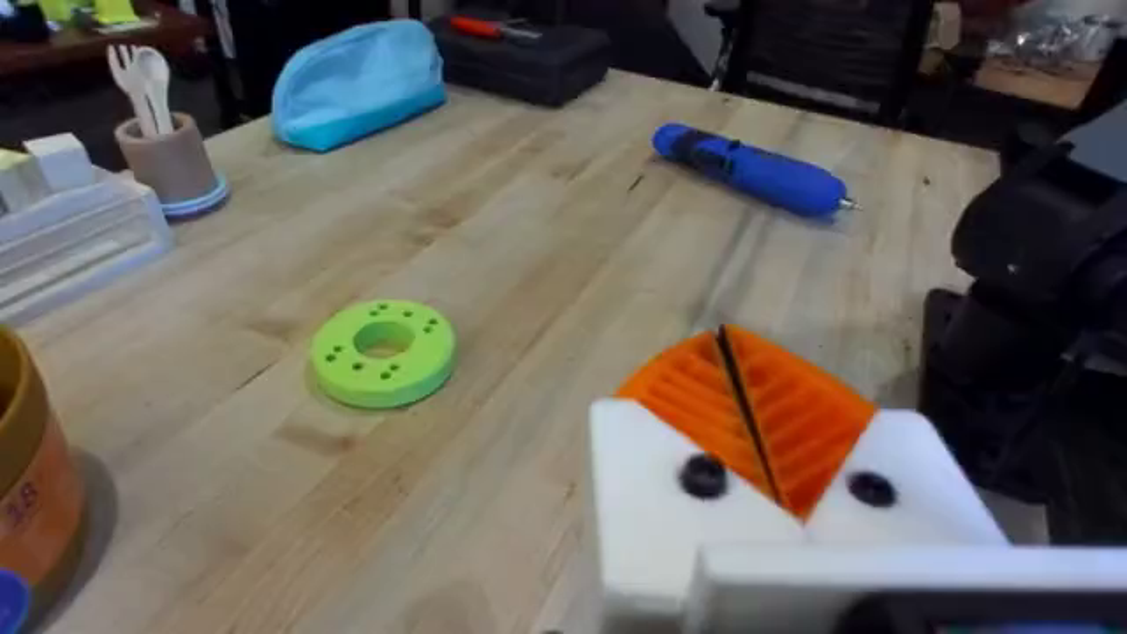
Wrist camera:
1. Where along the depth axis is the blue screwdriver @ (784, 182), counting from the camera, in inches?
23.7 in
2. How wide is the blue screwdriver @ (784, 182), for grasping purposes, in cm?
4.1 cm
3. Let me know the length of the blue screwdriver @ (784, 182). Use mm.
216 mm
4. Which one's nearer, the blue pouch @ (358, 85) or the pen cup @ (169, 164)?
the pen cup
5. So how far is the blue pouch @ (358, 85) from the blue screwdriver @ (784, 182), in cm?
44.7 cm
